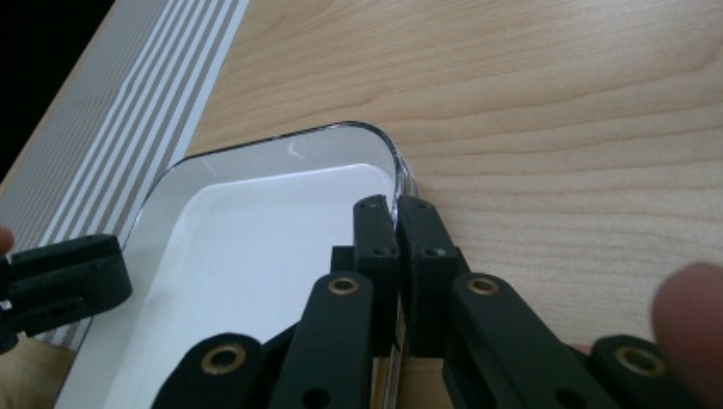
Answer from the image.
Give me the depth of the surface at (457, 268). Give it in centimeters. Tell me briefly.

7.5 cm.

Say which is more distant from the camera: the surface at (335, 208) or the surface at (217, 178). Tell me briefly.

The farther one is the surface at (217, 178).

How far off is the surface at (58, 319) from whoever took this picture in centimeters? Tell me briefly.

Roughly 15.6 cm.

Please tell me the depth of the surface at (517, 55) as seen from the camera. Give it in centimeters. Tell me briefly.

About 15.7 cm from the camera.

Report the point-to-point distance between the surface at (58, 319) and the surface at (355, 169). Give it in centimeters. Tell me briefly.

Straight line: 14.1 cm.

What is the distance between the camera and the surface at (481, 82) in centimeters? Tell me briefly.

It's about 16.0 cm away.

